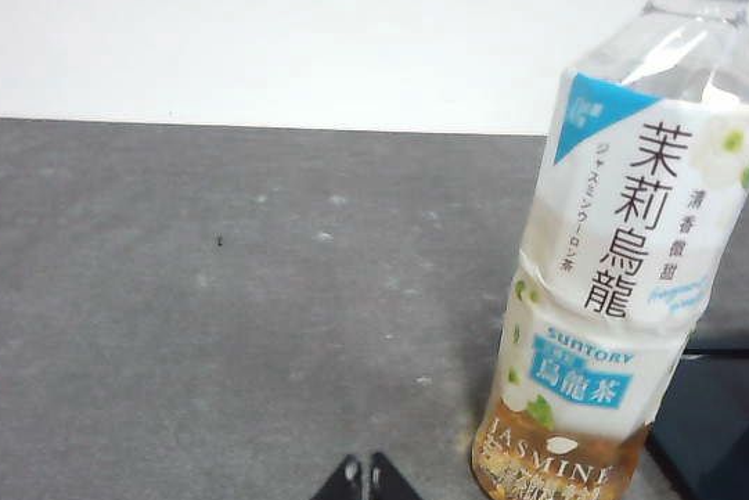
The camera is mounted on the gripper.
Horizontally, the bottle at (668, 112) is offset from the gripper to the right.
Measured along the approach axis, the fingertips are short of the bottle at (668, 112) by 7cm.
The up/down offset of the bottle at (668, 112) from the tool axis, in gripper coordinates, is 6cm up.
